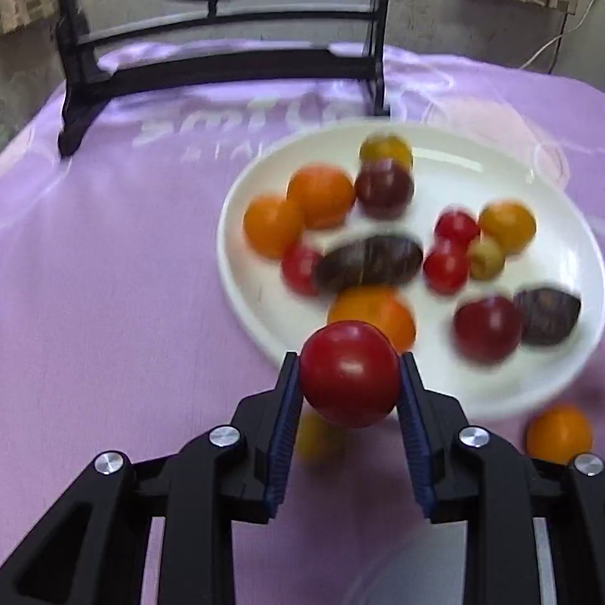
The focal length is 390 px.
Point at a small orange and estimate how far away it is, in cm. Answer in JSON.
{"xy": [375, 305], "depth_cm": 18.1}
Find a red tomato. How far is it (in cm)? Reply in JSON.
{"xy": [347, 365], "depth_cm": 10.2}
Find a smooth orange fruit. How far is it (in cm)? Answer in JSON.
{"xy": [323, 192], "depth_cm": 23.7}
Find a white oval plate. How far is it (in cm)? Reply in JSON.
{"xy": [455, 170], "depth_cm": 30.8}
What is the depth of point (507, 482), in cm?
6.2
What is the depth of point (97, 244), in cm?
24.1
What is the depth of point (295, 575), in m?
0.13
